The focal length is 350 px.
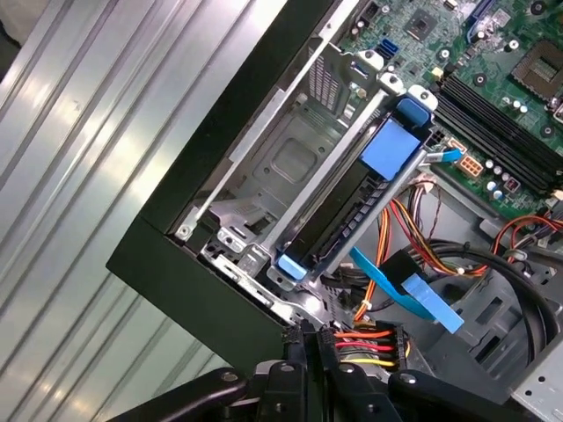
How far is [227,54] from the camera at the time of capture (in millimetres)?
341

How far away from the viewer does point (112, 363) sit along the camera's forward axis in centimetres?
37.5

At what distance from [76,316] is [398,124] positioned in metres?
0.38

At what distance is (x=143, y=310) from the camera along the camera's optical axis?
1.209 ft

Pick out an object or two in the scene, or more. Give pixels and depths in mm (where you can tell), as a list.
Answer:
- disk (338, 224): 195 mm
- blue flat data cable (380, 280)

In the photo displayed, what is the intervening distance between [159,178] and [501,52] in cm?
34.0

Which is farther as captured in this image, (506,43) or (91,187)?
(91,187)

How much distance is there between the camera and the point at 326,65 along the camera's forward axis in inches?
8.54

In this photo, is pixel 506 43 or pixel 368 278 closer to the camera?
pixel 368 278

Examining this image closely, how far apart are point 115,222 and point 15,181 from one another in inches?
4.63

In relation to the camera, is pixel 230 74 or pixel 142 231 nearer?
pixel 142 231

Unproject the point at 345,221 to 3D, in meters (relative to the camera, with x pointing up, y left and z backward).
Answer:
(-0.003, -0.036, -0.194)

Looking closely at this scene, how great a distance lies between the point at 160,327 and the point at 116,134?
0.681ft

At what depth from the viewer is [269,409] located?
86mm

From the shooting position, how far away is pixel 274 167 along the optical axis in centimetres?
34.3

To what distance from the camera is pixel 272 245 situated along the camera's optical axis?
199 mm

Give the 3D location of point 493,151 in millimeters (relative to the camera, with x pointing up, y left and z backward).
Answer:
(56, -187, -304)

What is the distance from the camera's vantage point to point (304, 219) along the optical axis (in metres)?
0.20
